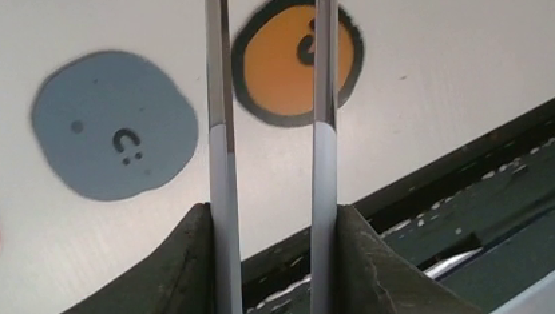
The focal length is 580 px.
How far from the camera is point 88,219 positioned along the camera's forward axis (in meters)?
0.332

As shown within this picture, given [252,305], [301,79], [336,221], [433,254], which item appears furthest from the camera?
[433,254]

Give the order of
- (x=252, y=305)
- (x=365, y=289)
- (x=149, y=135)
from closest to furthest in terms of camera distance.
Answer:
(x=365, y=289) → (x=149, y=135) → (x=252, y=305)

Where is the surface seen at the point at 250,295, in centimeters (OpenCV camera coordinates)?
(-1.8, 9.3, 38.7)

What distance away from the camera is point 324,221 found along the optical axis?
0.426ft

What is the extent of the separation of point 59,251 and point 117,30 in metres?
0.130

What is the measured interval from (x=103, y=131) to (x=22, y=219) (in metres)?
0.066

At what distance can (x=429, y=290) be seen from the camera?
0.089 meters

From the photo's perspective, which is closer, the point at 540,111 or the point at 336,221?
the point at 336,221

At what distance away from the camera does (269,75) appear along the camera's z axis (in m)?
0.353

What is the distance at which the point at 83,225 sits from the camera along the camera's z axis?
0.331 meters

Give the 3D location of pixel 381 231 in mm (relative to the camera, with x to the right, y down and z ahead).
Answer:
(76, 54, 418)

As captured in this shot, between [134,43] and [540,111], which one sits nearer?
[134,43]

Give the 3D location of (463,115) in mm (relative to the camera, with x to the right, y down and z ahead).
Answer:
(137, -31, 423)

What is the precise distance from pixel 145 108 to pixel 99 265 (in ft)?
0.318

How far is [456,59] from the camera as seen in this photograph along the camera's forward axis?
0.408 meters

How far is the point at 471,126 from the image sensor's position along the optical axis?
0.429 metres

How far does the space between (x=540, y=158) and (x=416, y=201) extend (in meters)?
0.120

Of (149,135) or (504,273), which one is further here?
(504,273)

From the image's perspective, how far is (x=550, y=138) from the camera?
0.461 metres

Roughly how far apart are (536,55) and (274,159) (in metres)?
0.227

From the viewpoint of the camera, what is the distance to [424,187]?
427 mm

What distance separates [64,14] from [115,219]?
119 mm
